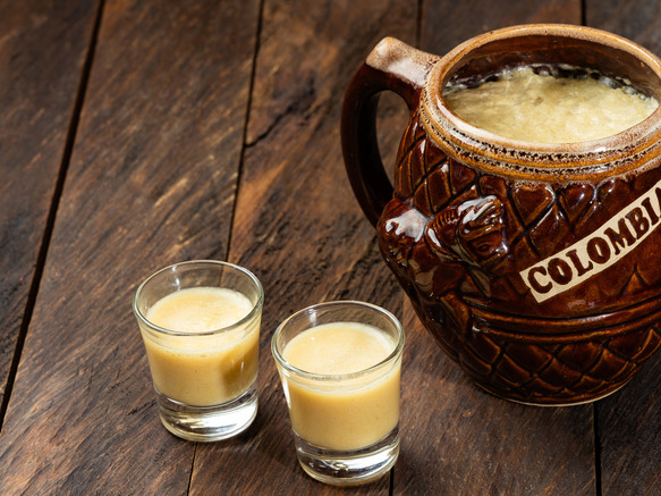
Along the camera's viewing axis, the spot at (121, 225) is 78.8 centimeters out.
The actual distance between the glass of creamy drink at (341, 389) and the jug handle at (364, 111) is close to 12.3 centimeters.
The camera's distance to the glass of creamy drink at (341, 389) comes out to 64.5 centimeters.
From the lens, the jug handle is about 70.9 centimeters away.
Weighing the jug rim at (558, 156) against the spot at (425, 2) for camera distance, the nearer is the jug rim at (558, 156).
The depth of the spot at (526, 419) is 69.6 centimeters.
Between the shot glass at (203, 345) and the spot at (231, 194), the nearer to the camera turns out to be the shot glass at (203, 345).
